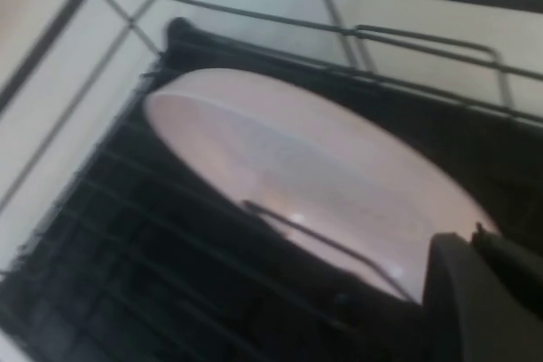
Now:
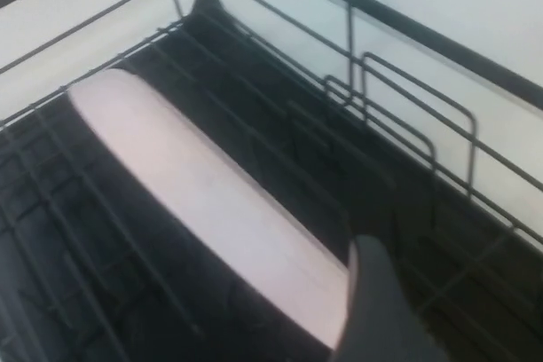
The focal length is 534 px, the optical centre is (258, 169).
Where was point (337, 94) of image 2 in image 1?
[339, 69]
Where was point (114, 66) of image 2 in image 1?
[117, 128]
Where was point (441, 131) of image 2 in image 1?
[456, 62]
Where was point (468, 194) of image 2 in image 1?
[511, 117]
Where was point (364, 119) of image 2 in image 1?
[375, 82]
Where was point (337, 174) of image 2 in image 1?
hidden
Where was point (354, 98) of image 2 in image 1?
[358, 67]
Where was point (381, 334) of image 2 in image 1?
on the gripper
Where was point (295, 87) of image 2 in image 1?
[295, 78]
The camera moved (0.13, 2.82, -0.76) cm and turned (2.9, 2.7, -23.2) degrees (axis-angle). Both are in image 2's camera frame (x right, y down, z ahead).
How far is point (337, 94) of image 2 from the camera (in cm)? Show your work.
In image 1: (339, 69)
Lens distortion: small
With the camera's turn undone = (339, 69) rotated by (-2.9, -2.7, 23.2) degrees = (341, 131)
Disparity in y = 131 − 94 = 37 px
Pixels from centre = 131 − 169 = -38 px
Depth = (focal length × move down − pixels from centre × move ahead) / disparity = (534 × 2.82 − (-38) × (-0.76)) / 37 = (1505.88 − 28.88) / 37 = 1477 / 37 = 39.9 cm
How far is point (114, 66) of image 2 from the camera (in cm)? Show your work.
In image 1: (117, 128)
Lens distortion: small
With the camera's turn undone = (117, 128) rotated by (-2.9, -2.7, 23.2) degrees = (114, 96)
Disparity in y = 96 − 66 = 30 px
Pixels from centre = 96 − 169 = -73 px
Depth = (focal length × move down − pixels from centre × move ahead) / disparity = (534 × 2.82 − (-73) × (-0.76)) / 30 = (1505.88 − 55.48) / 30 = 1450.4 / 30 = 48.3 cm
